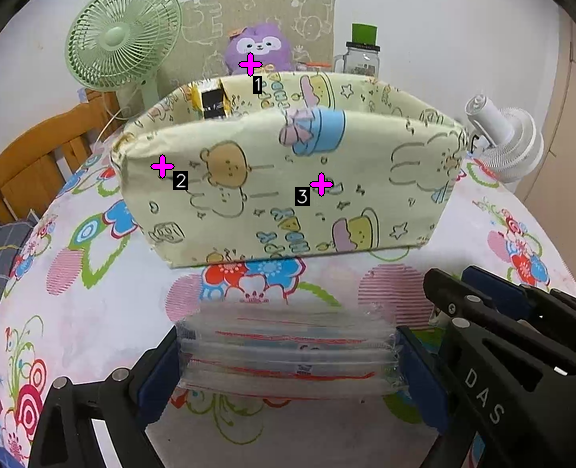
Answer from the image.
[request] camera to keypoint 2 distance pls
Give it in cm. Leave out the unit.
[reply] 9.7
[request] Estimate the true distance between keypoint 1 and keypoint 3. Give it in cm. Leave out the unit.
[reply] 42.2
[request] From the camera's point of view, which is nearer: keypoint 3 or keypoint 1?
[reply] keypoint 3
